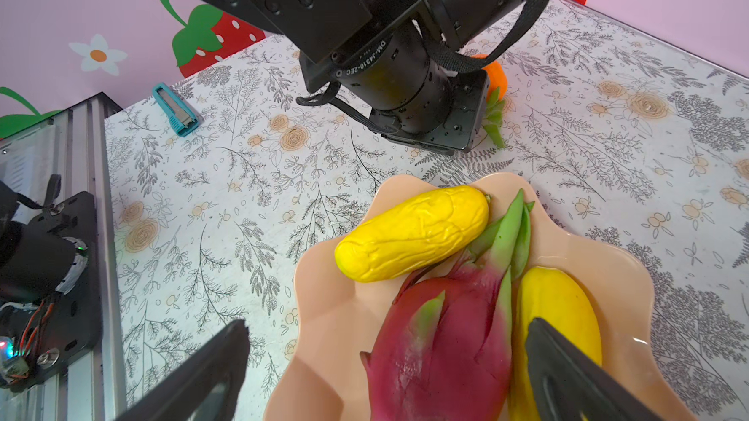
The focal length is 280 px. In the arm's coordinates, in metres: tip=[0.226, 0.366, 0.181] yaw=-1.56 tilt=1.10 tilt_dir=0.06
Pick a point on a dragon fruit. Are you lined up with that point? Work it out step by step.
Dragon fruit: pixel (438, 361)
Going straight down, the gripper lands at: (400, 358)
Offset right in the picture ≈ 0.021 m
Offset up in the picture ≈ -0.002 m
Picture right, in the arm's axes = (cos(yaw), sin(yaw)) = (cos(-1.56), sin(-1.56)) = (0.011, -1.000)
Picture up, in the arm's axes = (-sin(yaw), cos(yaw)) = (1.000, 0.011)
Move = offset right · picture right + offset up · picture up = 0.021 · (0.011, -1.000) + (-0.002) · (1.000, 0.011) = (-0.002, -0.021) m
Goal = tip + move = (0.226, 0.366) + (-0.002, -0.021) = (0.224, 0.345) m
Length of the move = √((-0.002)² + (-0.021)²) = 0.021 m
Lined up (within 0.02 m)? 0.021 ≥ 0.02, so no
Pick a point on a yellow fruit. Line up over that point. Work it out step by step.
Yellow fruit: pixel (404, 240)
Going straight down, the gripper lands at: (400, 358)
Offset right in the picture ≈ 0.006 m
Offset up in the picture ≈ 0.069 m
Picture right, in the arm's axes = (cos(yaw), sin(yaw)) = (cos(-1.56), sin(-1.56)) = (0.011, -1.000)
Picture up, in the arm's axes = (-sin(yaw), cos(yaw)) = (1.000, 0.011)
Move = offset right · picture right + offset up · picture up = 0.006 · (0.011, -1.000) + 0.069 · (1.000, 0.011) = (0.069, -0.005) m
Goal = tip + move = (0.226, 0.366) + (0.069, -0.005) = (0.295, 0.361) m
Length of the move = √(0.069² + (-0.005)²) = 0.069 m
Lined up before moving (within 0.02 m)? 0.069 ≥ 0.02, so no
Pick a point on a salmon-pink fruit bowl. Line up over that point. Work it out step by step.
Salmon-pink fruit bowl: pixel (320, 400)
Going straight down, the gripper lands at: (400, 358)
Offset right in the picture ≈ -0.059 m
Offset up in the picture ≈ -0.017 m
Picture right, in the arm's axes = (cos(yaw), sin(yaw)) = (cos(-1.56), sin(-1.56)) = (0.011, -1.000)
Picture up, in the arm's axes = (-sin(yaw), cos(yaw)) = (1.000, 0.011)
Move = offset right · picture right + offset up · picture up = -0.059 · (0.011, -1.000) + (-0.017) · (1.000, 0.011) = (-0.018, 0.059) m
Goal = tip + move = (0.226, 0.366) + (-0.018, 0.059) = (0.208, 0.425) m
Length of the move = √((-0.018)² + 0.059²) = 0.062 m
Lined up before moving (within 0.02 m)? 0.062 ≥ 0.02, so no
